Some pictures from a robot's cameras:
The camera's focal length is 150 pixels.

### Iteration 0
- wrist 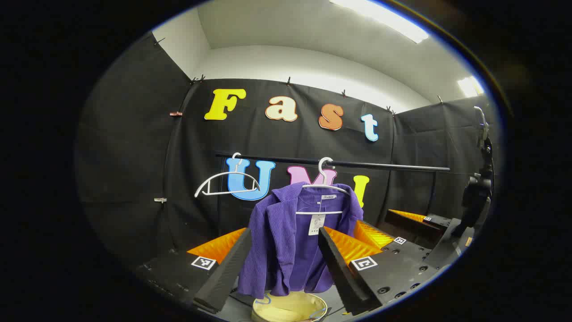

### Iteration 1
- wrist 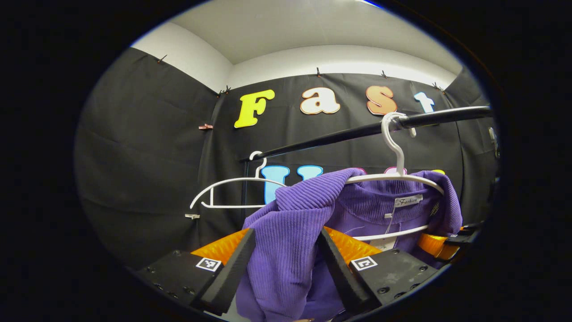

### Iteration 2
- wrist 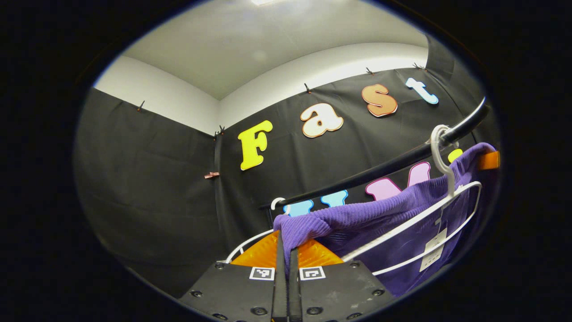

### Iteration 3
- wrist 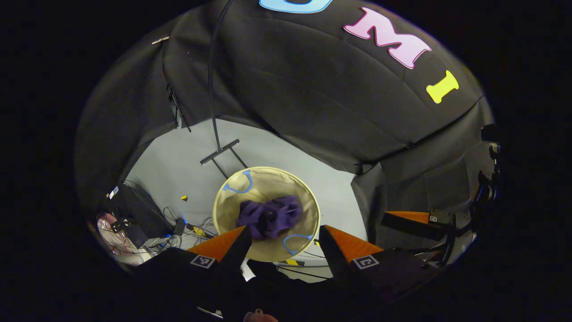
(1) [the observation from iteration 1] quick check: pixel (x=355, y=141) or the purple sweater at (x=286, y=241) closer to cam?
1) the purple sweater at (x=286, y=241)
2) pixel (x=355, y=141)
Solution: 1
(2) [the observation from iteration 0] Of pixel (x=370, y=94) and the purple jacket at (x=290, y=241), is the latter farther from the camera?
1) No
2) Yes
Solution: 1
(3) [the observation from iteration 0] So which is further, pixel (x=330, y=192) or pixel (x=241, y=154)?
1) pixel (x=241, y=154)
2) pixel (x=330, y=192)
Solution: 1
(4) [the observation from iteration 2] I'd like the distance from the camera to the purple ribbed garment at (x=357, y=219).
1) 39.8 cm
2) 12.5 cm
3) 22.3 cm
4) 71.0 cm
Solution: 2
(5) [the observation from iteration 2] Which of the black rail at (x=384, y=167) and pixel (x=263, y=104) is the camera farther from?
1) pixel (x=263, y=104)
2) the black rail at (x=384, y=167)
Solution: 1
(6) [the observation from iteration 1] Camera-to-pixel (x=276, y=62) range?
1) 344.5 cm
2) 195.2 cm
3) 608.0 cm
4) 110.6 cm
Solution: 4
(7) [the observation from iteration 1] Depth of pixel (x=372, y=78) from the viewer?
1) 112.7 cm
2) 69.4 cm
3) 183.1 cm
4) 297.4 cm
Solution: 2
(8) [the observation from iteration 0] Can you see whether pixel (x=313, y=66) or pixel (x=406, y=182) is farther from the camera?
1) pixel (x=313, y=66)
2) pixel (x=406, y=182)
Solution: 1
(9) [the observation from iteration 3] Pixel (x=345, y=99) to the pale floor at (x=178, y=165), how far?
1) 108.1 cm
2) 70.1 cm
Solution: 1
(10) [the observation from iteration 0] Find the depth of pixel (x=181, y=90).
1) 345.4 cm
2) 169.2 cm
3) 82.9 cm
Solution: 3
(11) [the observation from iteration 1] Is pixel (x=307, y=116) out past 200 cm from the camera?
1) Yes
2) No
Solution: 2
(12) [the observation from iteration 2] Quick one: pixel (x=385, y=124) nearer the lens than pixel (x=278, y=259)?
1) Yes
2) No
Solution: 2
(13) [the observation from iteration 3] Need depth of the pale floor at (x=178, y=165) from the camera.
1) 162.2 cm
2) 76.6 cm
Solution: 2
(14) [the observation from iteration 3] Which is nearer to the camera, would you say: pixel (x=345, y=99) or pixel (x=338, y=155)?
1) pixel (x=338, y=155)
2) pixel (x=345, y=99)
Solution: 2
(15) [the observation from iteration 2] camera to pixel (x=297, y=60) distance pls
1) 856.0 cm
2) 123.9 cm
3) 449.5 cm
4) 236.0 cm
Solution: 2
